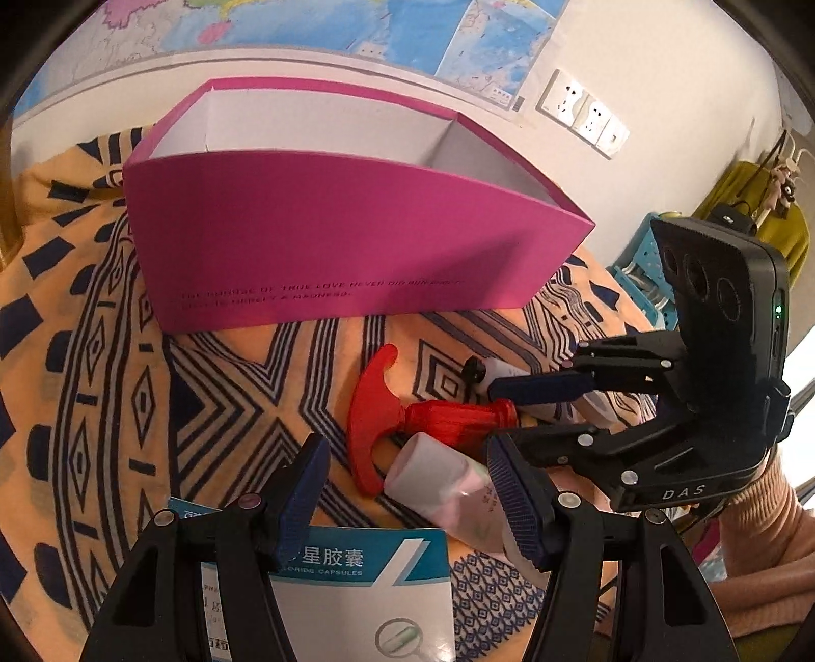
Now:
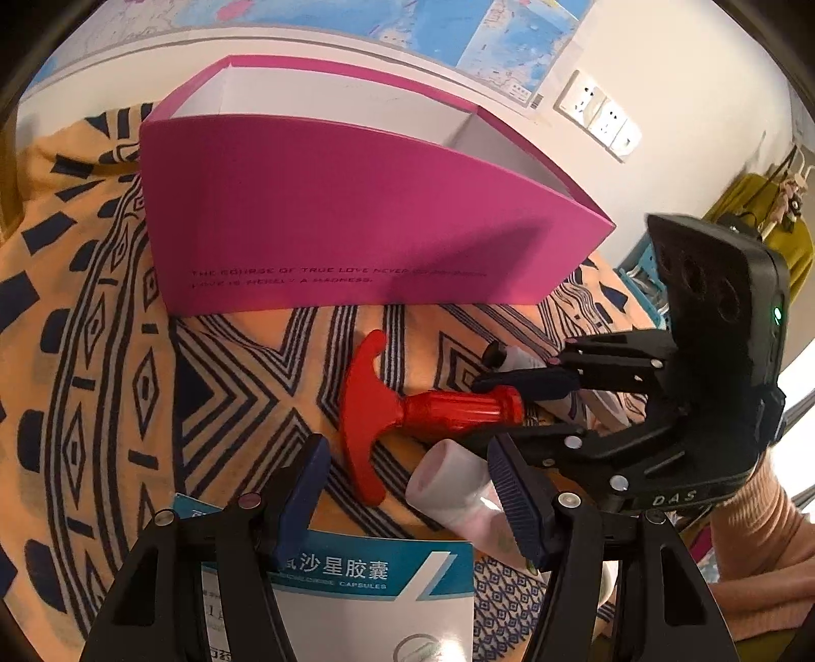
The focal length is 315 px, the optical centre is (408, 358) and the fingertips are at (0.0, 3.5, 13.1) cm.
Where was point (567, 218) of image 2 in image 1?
[551, 224]
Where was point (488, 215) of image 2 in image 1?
[472, 228]
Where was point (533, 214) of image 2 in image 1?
[517, 223]
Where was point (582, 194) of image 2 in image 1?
[565, 198]
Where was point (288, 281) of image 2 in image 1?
[270, 299]
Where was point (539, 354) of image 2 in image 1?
[523, 359]
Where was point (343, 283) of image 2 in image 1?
[322, 298]
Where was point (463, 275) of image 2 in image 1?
[446, 283]
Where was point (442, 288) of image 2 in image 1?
[426, 298]
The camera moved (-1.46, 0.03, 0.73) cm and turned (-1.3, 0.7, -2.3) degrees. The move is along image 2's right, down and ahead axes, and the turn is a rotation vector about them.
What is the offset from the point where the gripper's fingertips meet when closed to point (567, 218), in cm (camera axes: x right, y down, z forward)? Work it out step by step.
Same point in image 1: (551, 224)
Lens distortion: too large to triangulate
Depth ≈ 16.8 cm
Right of the camera ≈ 10.1 cm
Down from the camera ≈ -8.9 cm
Offset = (right, down, depth) − fingertips = (10.1, -8.9, 16.8) − (0.0, 3.5, 13.1) = (10.1, -12.4, 3.7) cm
Between the fingers? no
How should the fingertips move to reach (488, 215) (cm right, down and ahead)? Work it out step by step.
Same point in image 1: (472, 228)
Lens distortion: too large to triangulate
Depth ≈ 15.0 cm
Right of the camera ≈ 4.2 cm
Down from the camera ≈ -7.5 cm
Offset = (right, down, depth) − fingertips = (4.2, -7.5, 15.0) − (0.0, 3.5, 13.1) = (4.2, -11.0, 1.9) cm
Between the fingers? no
